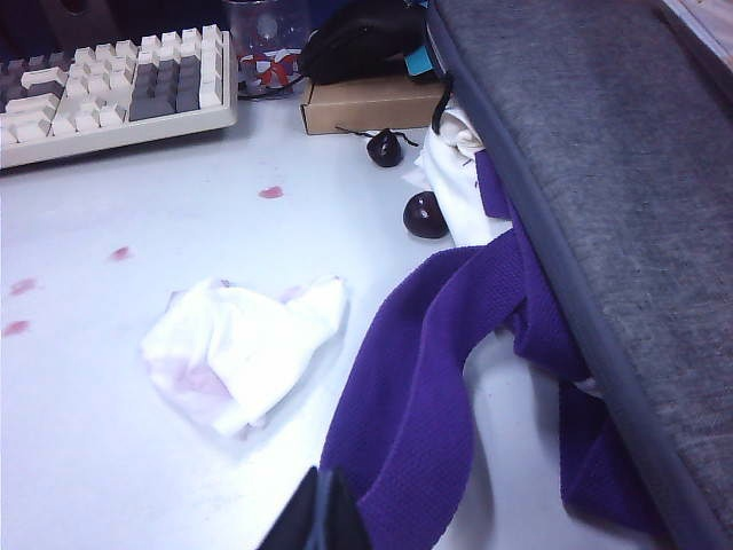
Tell me which of the bag at (597, 173) and the towel at (425, 379) is more distant from the lens.
The bag
Which is farther out, the box at (367, 107) or the wipes at (246, 350)?
The box
How wide is the cherry at (425, 214), so I know how far to open the claw?
Approx. 1.0 inches
Please tell me whether the juice at (270, 193) or the cherry at (425, 214) is farther from the camera.
The juice
